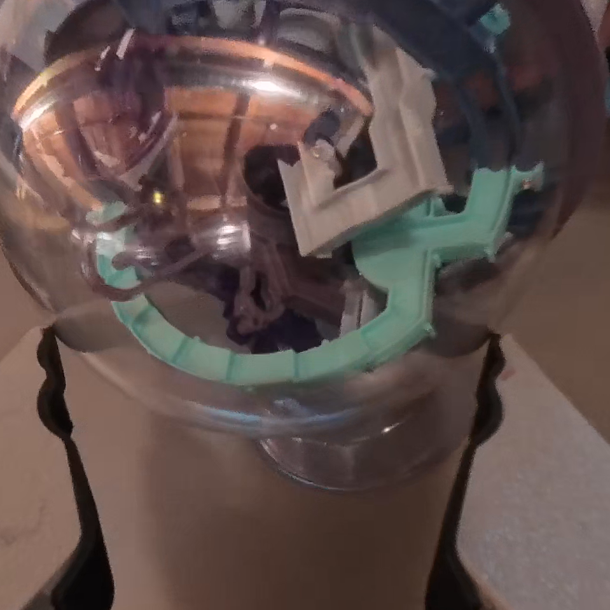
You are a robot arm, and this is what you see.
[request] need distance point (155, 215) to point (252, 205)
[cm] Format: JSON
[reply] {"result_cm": 1.9}
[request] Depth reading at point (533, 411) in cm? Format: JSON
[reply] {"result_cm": 9.8}
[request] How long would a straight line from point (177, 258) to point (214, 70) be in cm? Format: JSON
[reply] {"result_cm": 3.3}
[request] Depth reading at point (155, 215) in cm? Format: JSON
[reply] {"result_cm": 9.9}
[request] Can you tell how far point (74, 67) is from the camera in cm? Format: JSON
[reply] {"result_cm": 9.7}
